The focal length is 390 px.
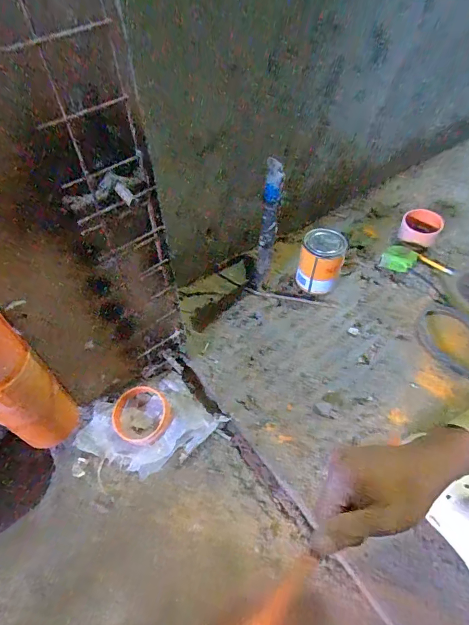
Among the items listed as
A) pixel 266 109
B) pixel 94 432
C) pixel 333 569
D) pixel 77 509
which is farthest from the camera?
pixel 94 432

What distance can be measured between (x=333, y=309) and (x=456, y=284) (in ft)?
0.84

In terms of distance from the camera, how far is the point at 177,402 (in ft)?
2.17

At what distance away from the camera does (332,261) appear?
0.72 metres

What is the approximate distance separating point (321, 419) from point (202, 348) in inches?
9.39

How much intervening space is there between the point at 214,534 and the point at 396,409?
33.9cm

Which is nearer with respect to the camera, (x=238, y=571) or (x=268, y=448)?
(x=238, y=571)

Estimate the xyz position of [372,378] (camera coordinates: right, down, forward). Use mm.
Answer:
(242, 116, 679)

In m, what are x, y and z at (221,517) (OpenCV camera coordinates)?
(-0.020, 0.303, 0.571)

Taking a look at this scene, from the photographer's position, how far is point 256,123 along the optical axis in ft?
1.65

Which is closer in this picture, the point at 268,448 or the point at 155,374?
the point at 268,448

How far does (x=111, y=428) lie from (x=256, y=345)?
0.29 m

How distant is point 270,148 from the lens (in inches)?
21.41

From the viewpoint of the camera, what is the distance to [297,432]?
619 mm

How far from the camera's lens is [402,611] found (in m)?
0.49

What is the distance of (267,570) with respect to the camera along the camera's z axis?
1.725ft

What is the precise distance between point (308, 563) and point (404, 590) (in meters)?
0.12

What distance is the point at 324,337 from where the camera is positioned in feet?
2.37

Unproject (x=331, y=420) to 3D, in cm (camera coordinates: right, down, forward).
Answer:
(15.7, 17.4, 62.7)

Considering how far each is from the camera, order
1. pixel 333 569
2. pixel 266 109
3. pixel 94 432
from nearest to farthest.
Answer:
1. pixel 266 109
2. pixel 333 569
3. pixel 94 432

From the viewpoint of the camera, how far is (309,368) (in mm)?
687

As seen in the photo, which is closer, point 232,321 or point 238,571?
point 238,571

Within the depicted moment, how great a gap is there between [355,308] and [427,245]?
0.808 feet
